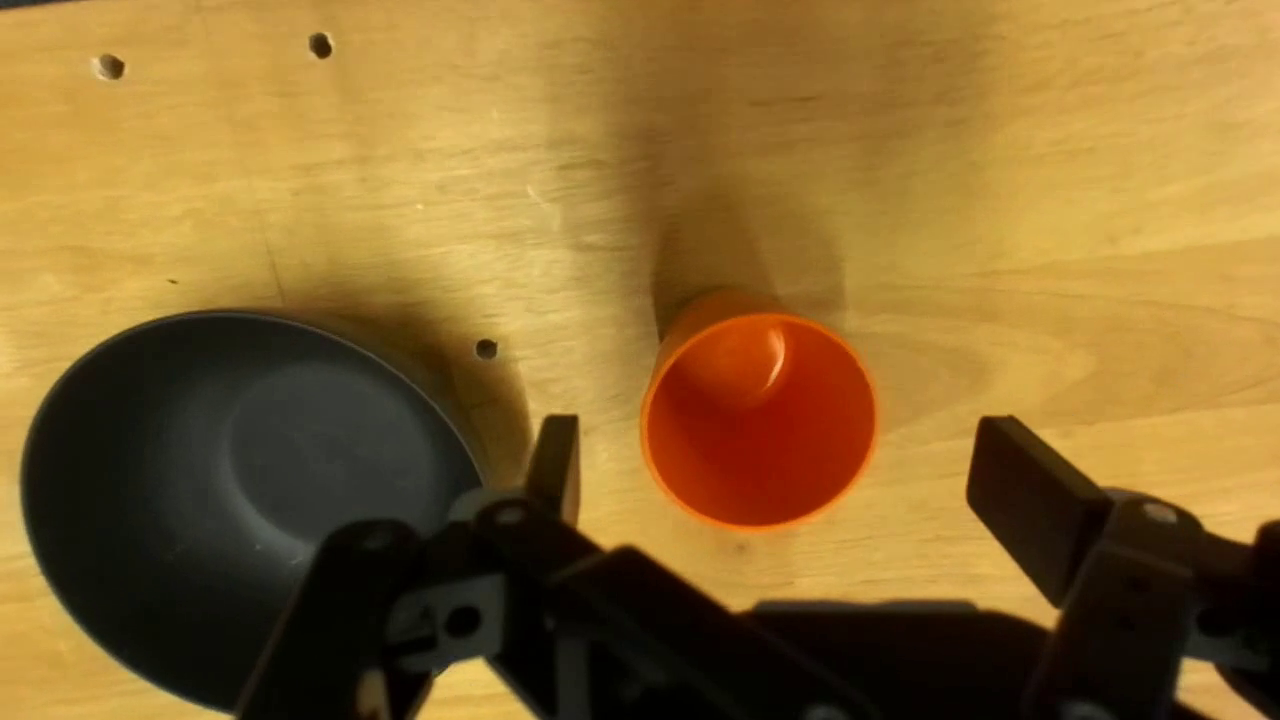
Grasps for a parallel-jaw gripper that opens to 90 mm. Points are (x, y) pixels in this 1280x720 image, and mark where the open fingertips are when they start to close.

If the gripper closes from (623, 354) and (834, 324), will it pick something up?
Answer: Yes

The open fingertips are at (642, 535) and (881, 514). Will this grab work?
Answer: No

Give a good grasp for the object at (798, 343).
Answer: [[631, 386], [831, 310]]

